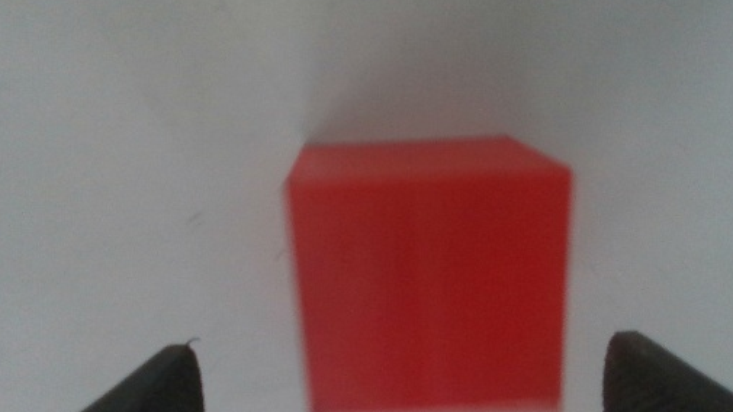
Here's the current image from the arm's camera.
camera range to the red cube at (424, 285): 5 inches
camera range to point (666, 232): 7 inches
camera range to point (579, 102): 7 inches
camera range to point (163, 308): 7 inches
